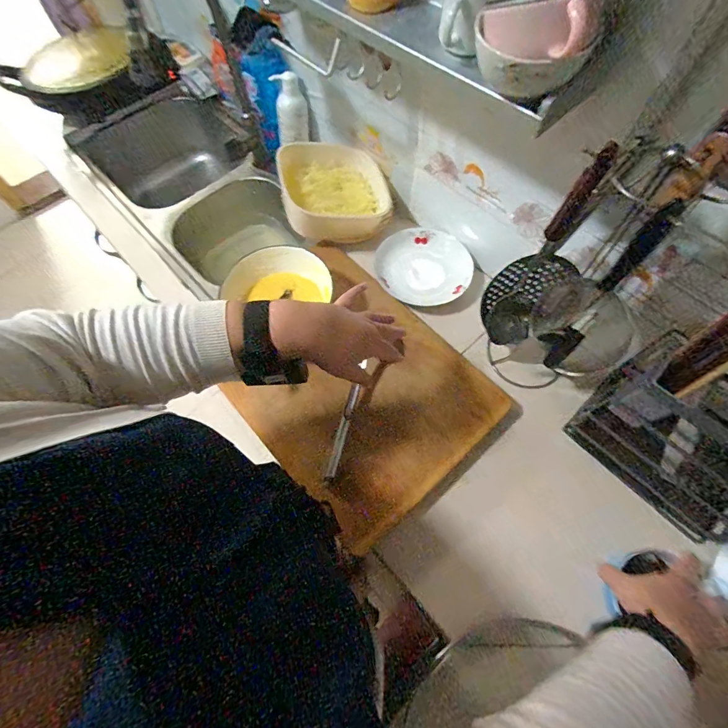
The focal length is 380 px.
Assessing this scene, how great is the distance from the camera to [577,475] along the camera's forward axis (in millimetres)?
709

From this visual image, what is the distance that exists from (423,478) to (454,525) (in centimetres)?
9.3

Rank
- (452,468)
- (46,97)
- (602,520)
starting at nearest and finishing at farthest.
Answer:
(452,468) → (602,520) → (46,97)

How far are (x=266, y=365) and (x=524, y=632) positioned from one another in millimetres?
500

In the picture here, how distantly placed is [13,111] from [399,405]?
150.8cm

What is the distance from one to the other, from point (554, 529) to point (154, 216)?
1.109m

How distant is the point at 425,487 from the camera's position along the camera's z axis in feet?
1.894

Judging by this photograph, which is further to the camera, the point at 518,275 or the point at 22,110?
the point at 22,110

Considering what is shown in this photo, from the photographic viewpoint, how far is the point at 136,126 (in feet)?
3.671

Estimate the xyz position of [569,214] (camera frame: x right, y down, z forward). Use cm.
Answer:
(23.5, -17.1, 43.6)

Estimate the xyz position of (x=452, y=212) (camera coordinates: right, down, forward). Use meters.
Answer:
(0.188, -0.320, 0.805)

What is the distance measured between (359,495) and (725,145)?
62.7 centimetres

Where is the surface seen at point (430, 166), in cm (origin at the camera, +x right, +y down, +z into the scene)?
(12.2, -36.5, 70.5)

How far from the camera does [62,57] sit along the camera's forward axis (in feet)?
3.082

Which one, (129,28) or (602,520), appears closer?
(602,520)

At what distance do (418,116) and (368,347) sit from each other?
444mm

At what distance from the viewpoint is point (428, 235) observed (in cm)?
79.3

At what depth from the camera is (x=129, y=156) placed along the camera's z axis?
1188mm

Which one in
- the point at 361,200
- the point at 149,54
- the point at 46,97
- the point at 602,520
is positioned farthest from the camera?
the point at 46,97

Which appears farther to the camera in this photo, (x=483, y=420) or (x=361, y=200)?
(x=361, y=200)

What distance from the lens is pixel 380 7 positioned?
0.474 meters

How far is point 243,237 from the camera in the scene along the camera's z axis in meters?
1.030

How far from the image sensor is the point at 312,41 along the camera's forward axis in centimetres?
68.0
